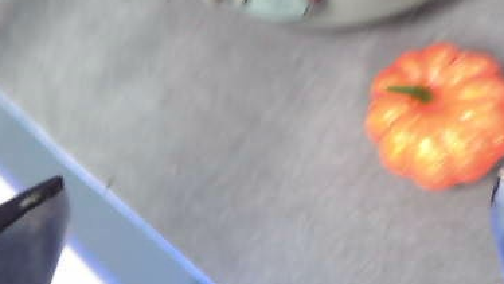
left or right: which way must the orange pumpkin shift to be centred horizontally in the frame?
Left.

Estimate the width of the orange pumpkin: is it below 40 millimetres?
No.

